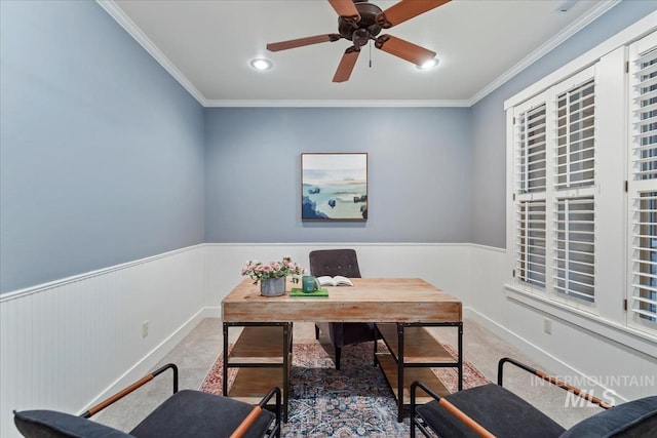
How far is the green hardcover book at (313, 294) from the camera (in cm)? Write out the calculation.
Edges: (289, 292), (328, 292)
Real size: about 27.4 cm
Size in pixels = 328 - 289 = 39 px
Focal length: about 290 px
Distance = focal length * real size / size in pixels = 290 * 27.4 / 39 = 203.7 cm
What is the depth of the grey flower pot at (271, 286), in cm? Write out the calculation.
Edges: (259, 286), (286, 286)
Real size: about 18.4 cm
Size in pixels = 286 - 259 = 27 px
Distance = focal length * real size / size in pixels = 290 * 18.4 / 27 = 197.6 cm
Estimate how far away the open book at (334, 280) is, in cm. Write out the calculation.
Edges: (317, 281), (351, 281)
Real size: about 27.9 cm
Size in pixels = 351 - 317 = 34 px
Distance = focal length * real size / size in pixels = 290 * 27.9 / 34 = 238.0 cm
